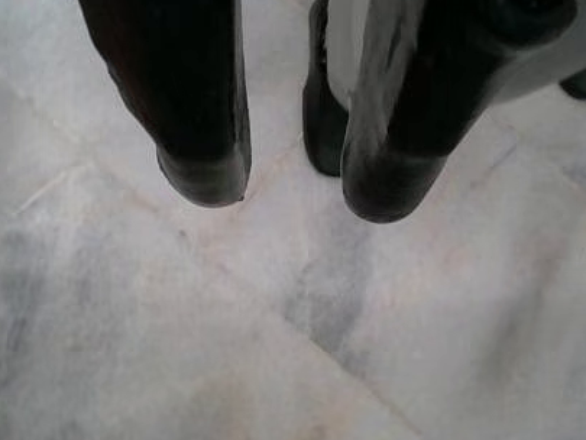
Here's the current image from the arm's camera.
Please give distance of the spot at pixel (x=430, y=392) from the spot at pixel (x=256, y=390).
A: 18.3 centimeters
B: 81.2 centimeters
C: 38.5 centimeters
D: 171.2 centimeters
A

What's the depth of the spot at pixel (x=209, y=128) in this frame?
A: 14.8 centimeters
B: 7.1 centimeters
C: 30.8 centimeters
D: 3.4 centimeters
B

Roughly how much farther back than the spot at pixel (x=494, y=58) is the spot at pixel (x=210, y=329)?
A: 34.0 centimeters
B: 83.0 centimeters
C: 129.8 centimeters
D: 53.1 centimeters
D

What is the true 3D distance from the spot at pixel (x=209, y=128) to the spot at pixel (x=494, y=58)?
A: 3.3 centimeters
B: 2.1 centimeters
A

What's the z-distance of the spot at pixel (x=430, y=392) from the camera?
A: 31.4 centimeters
B: 59.9 centimeters
B

Estimate depth: the spot at pixel (x=58, y=288).
A: 58.6 centimeters
B: 30.4 centimeters
C: 113.1 centimeters
A

